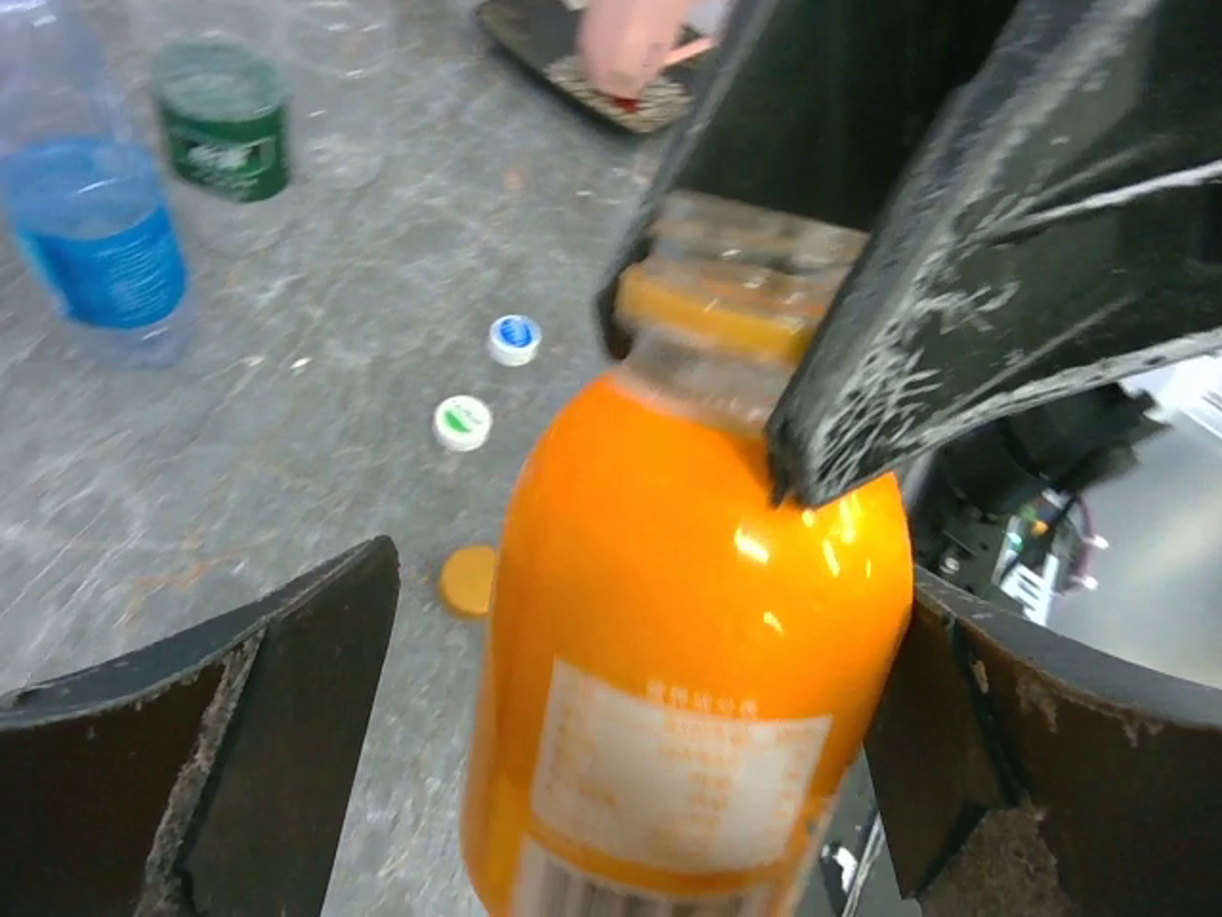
1. Give your best guess for how wide the cap at (516,335) is. Use cm.
~3 centimeters
2. Order the cap at (516,335) and the bottle at (694,635) by distance to the camera: which is closest?
the bottle
